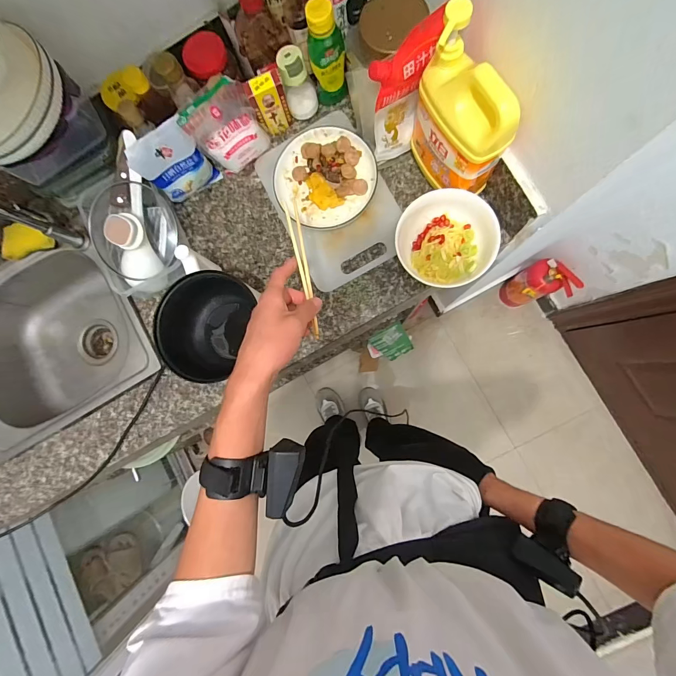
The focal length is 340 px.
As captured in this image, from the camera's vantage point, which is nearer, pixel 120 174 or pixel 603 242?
pixel 120 174

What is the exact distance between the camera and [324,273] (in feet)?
2.037

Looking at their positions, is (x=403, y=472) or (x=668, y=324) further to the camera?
(x=668, y=324)

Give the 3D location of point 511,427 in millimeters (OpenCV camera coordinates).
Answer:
(715, 370, 1393)

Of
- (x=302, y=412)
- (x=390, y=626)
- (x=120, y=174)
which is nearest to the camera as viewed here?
(x=390, y=626)

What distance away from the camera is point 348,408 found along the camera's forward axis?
143.1 centimetres

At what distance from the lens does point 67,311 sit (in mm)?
844

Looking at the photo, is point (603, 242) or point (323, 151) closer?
point (323, 151)

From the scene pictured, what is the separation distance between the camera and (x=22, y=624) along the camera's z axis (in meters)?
0.699

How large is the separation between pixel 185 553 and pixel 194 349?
13.90 inches

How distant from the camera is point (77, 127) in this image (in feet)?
1.910

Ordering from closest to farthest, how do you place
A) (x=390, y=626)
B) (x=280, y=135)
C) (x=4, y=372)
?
(x=390, y=626)
(x=280, y=135)
(x=4, y=372)

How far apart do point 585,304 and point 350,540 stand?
46.28 inches

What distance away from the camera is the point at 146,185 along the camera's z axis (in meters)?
0.589

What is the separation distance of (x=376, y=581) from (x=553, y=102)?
542 mm

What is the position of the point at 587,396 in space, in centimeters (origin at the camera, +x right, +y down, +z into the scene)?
(101.3, 23.9, 137.2)

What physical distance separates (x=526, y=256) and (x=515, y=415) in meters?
0.651

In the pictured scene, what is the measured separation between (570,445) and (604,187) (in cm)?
103.7

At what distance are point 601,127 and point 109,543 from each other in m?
2.017

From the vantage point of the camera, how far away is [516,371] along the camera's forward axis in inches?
55.33

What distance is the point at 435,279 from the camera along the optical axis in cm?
57.6

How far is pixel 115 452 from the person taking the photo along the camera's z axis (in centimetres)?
65.1

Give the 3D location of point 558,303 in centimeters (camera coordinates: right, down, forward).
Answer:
(84.1, -13.3, 129.0)
